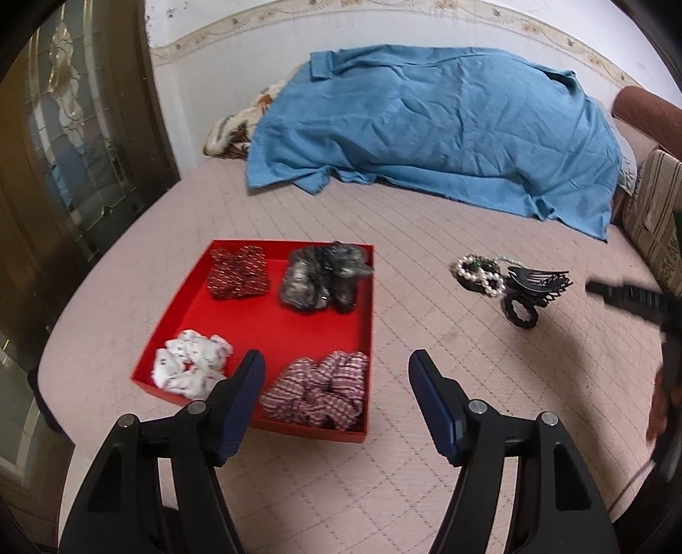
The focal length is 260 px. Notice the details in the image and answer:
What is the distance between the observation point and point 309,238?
407 mm

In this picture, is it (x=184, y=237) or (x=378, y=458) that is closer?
(x=378, y=458)

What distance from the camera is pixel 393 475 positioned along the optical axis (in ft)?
0.556

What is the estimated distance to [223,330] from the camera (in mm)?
277

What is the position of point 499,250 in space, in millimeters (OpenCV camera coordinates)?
(264, -47, 382)

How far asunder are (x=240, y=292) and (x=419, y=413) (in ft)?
0.773

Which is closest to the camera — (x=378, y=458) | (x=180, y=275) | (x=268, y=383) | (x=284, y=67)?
(x=378, y=458)

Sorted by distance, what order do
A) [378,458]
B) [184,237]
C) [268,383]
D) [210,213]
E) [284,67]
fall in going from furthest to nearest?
[284,67] > [210,213] > [184,237] > [268,383] > [378,458]

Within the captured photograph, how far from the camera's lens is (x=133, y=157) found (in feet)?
2.341

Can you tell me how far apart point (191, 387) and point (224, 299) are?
139mm

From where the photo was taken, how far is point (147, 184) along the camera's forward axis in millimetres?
819

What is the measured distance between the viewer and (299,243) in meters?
0.345

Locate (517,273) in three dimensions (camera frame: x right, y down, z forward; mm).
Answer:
(239, -7, 299)

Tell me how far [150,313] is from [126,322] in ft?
0.153

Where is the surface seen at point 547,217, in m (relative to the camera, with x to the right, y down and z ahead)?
(0.476, -0.142, 0.460)

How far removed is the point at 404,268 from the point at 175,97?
3.863 feet

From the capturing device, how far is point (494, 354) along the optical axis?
25.1 centimetres

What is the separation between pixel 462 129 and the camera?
448mm

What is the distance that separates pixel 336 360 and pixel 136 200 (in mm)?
1060

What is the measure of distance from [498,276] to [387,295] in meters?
0.158

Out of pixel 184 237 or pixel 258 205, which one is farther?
pixel 258 205

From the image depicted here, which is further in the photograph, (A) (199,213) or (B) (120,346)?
(A) (199,213)

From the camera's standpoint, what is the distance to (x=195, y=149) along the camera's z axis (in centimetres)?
98.2
